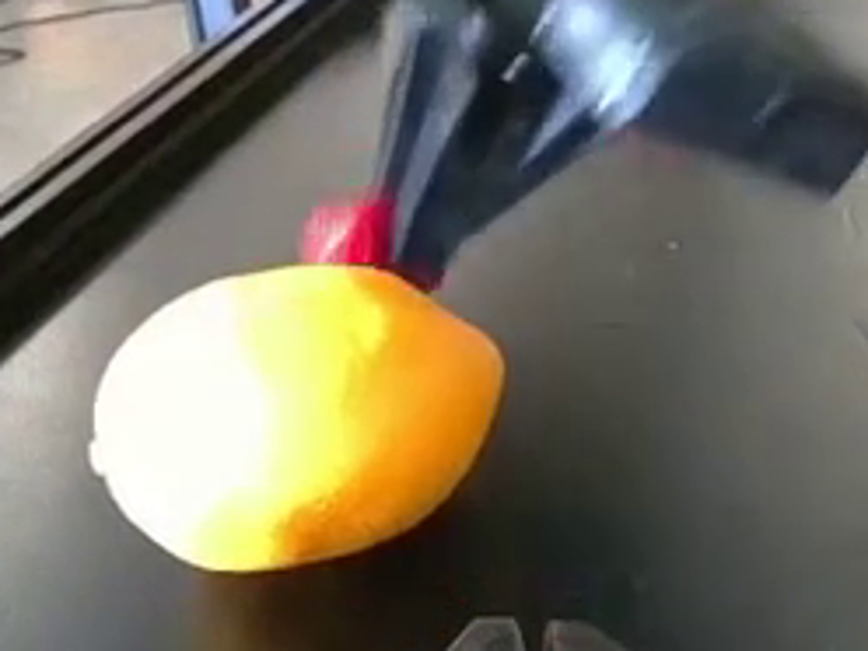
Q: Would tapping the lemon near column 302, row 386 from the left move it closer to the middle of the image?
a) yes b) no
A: a)
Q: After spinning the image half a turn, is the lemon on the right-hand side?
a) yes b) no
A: a)
